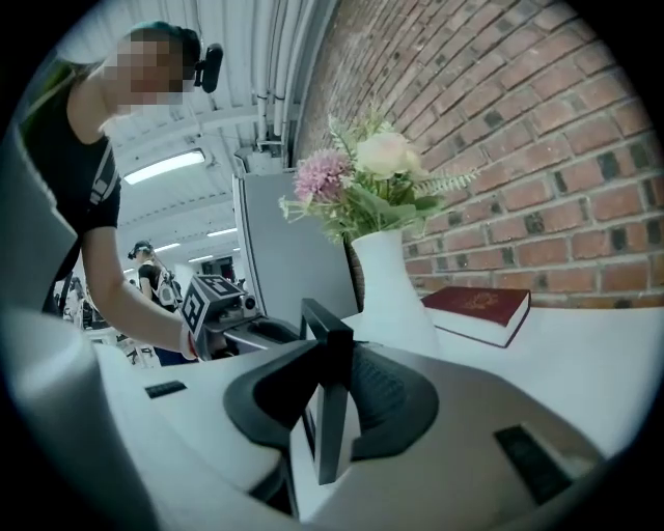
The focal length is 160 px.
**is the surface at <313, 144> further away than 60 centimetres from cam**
yes

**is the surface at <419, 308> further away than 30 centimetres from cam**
no

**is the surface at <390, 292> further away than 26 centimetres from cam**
no

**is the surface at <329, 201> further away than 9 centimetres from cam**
yes

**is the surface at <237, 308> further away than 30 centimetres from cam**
no

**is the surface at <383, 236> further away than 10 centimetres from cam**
yes

